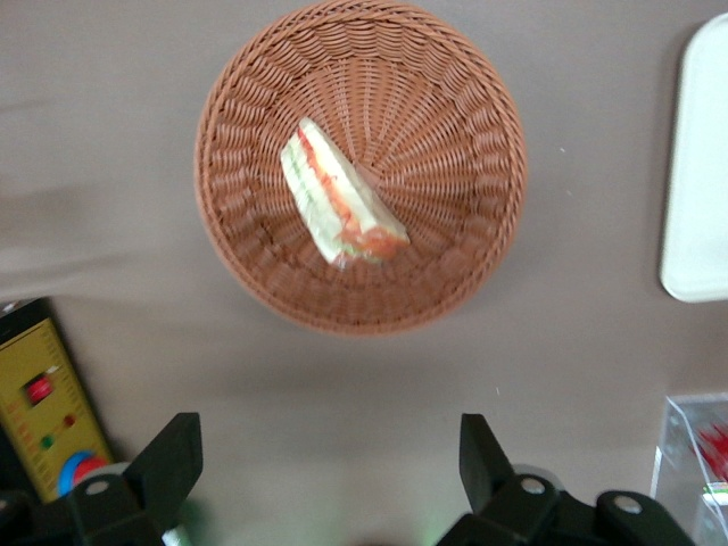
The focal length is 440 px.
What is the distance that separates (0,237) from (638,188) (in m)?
0.669

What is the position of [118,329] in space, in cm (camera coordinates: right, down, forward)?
(-28.9, 5.8, 51.0)

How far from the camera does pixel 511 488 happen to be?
10.3 centimetres

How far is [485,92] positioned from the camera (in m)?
0.361

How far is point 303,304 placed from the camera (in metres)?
0.444

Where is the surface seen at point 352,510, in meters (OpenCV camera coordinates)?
(-0.020, 0.310, 0.589)

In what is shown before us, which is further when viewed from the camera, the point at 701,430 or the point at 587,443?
the point at 587,443

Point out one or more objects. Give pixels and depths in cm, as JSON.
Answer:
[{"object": "basket", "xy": [243, 104], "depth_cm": 38.9}, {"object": "yellow panel", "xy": [40, 415], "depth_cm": 46.4}]

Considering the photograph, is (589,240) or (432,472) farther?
(432,472)

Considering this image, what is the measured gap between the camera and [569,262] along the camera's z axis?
0.461 meters

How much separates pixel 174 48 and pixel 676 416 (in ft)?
2.186

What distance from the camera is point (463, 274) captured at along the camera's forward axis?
42.3cm

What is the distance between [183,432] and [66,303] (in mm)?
468

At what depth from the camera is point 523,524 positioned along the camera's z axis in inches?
3.49

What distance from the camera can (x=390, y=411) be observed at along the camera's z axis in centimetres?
53.3

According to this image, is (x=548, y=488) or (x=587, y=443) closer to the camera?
(x=548, y=488)

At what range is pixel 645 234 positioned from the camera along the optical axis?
0.447 meters

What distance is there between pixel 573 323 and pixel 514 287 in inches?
3.20
